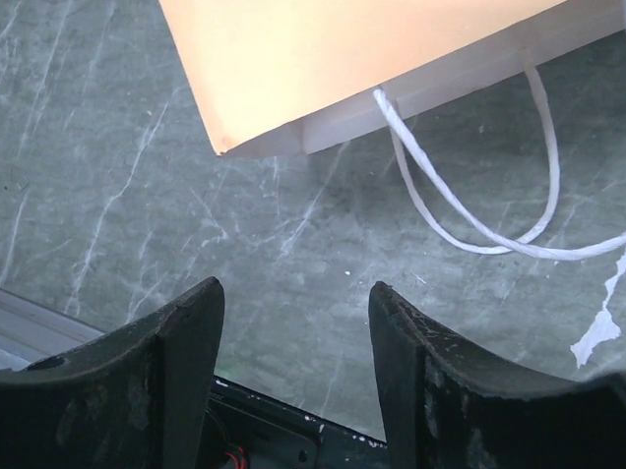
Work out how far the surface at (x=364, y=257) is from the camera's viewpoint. 0.281 m
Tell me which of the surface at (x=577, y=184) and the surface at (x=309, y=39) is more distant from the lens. the surface at (x=577, y=184)
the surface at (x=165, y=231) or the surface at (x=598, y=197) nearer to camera the surface at (x=598, y=197)
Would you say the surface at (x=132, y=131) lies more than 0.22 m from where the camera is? yes
